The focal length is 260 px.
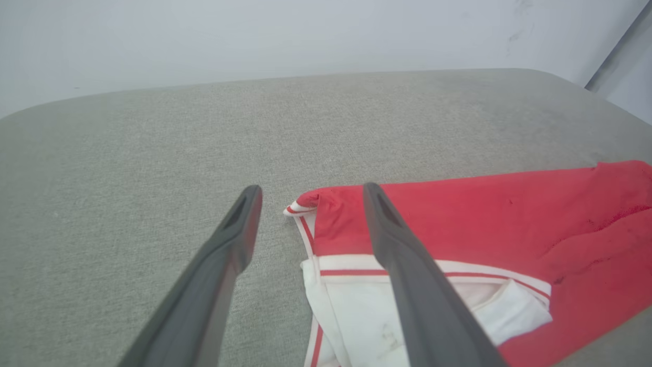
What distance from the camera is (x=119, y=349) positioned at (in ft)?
0.51

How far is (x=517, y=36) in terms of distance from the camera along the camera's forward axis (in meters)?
0.70

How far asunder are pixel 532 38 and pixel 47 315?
1104 millimetres

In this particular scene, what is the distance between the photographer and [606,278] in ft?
0.67

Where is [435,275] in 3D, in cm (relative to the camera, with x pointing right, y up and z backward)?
(2.8, -2.3, -6.6)

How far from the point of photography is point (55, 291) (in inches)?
6.80

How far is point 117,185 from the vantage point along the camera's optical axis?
23.7 cm

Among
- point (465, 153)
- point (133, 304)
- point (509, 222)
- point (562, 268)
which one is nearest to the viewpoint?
point (133, 304)

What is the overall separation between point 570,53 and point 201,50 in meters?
1.12

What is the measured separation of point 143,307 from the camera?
17.2 centimetres

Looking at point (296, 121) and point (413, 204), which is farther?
point (296, 121)

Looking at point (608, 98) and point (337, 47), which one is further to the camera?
point (608, 98)

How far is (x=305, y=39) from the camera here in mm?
568

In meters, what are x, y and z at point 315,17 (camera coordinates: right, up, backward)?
(-0.022, 0.364, -0.542)

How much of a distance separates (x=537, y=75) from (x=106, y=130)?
783mm

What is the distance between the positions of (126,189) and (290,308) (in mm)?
188

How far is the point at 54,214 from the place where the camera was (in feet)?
0.70

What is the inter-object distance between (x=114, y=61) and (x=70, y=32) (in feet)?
0.27

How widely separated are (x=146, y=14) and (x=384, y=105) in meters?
0.49

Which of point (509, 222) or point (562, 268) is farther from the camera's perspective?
point (509, 222)

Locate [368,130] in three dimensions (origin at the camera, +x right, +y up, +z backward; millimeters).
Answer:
(54, 66, -317)

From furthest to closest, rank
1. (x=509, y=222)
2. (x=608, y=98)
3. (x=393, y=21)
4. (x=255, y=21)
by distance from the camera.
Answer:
(x=608, y=98) > (x=393, y=21) > (x=255, y=21) > (x=509, y=222)

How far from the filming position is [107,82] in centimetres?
52.8
